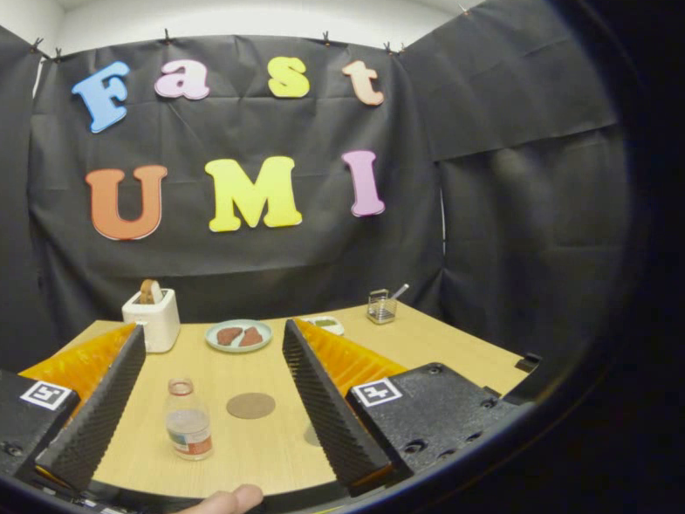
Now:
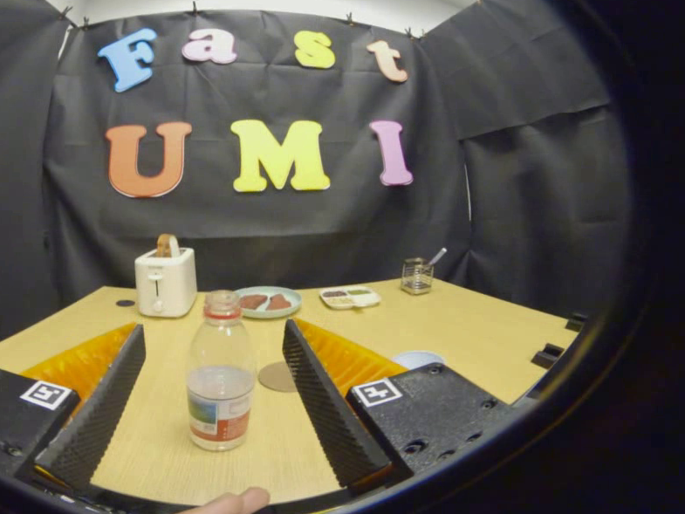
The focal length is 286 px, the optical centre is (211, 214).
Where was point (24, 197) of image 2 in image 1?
[16, 243]
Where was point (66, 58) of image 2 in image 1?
[41, 95]
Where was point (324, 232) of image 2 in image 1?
[297, 265]
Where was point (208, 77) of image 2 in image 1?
[181, 114]
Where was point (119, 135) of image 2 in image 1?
[98, 180]
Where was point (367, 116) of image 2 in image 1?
[340, 146]
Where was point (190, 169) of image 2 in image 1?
[168, 212]
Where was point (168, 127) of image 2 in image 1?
[145, 171]
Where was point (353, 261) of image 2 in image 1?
[325, 289]
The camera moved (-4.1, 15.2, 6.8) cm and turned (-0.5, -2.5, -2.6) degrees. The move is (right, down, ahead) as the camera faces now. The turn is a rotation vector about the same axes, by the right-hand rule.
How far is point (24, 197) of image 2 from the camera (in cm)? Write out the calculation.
Match in image 1: (16, 243)
Lens distortion: too large to triangulate
Depth ≈ 85.8 cm
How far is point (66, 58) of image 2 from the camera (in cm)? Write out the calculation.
Match in image 1: (41, 95)
Lens distortion: too large to triangulate
Depth ≈ 99.6 cm
